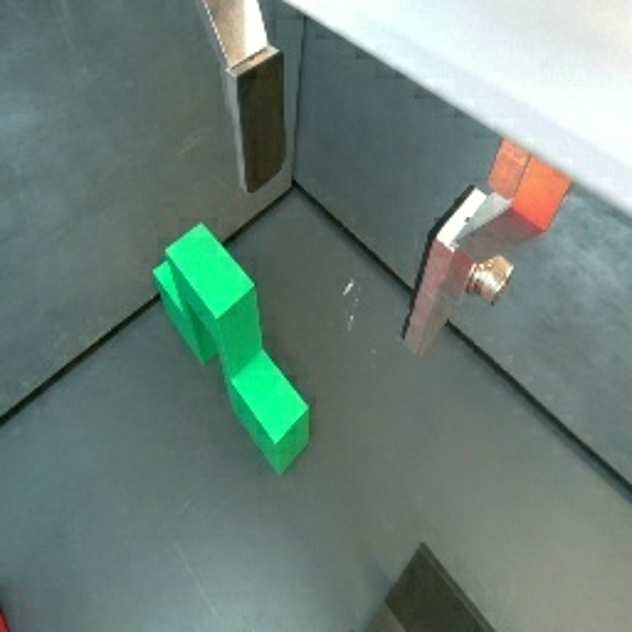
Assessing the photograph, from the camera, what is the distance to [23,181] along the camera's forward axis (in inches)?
11.96

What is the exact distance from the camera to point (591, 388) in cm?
29.6

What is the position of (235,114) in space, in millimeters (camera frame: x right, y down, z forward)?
(-28, -58, 147)

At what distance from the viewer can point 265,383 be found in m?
0.277

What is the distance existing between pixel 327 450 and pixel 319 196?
21.6 cm

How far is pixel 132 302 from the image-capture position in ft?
1.148

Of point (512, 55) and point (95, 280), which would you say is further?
point (95, 280)

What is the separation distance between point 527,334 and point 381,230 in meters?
0.150

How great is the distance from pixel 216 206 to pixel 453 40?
0.346 meters

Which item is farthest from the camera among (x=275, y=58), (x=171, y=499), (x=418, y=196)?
(x=418, y=196)

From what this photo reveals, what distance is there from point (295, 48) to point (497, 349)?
1.037 ft

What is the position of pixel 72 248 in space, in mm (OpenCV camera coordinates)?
(-199, -45, 323)

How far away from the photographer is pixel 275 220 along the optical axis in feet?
1.384

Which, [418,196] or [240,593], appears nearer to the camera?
[240,593]

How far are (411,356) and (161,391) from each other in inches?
8.50

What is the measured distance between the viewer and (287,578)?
260 millimetres

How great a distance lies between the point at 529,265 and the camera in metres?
0.315

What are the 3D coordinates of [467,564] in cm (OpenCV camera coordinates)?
(11.0, 12.7, 26.5)

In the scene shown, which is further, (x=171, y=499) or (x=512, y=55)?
(x=171, y=499)

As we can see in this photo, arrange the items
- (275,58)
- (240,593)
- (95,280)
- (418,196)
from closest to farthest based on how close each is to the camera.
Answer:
1. (275,58)
2. (240,593)
3. (95,280)
4. (418,196)

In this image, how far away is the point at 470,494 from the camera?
0.287 m

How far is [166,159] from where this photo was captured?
360mm

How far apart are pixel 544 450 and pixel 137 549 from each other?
1.021ft
